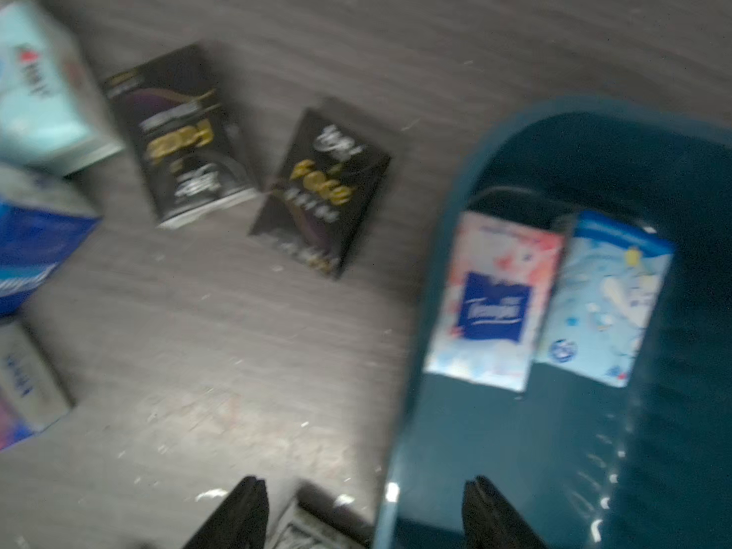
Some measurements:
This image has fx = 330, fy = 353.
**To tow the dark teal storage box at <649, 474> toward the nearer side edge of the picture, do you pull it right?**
yes

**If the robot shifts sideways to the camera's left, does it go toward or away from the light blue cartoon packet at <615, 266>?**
away from

